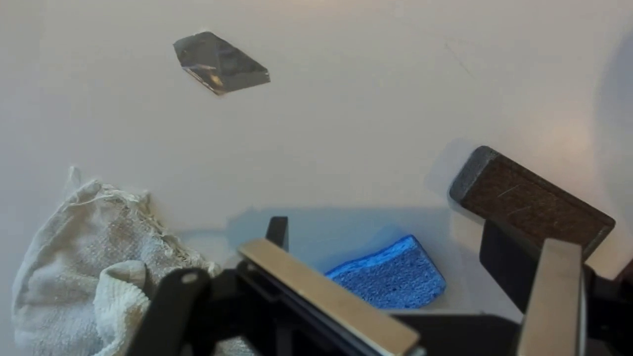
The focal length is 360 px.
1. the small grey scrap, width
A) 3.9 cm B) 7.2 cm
A
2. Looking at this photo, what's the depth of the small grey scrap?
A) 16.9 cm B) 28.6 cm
B
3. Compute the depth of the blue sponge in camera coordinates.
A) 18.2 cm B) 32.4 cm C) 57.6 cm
B
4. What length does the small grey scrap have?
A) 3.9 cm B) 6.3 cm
B
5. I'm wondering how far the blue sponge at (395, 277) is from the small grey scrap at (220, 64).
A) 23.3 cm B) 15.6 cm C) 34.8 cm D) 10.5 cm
A
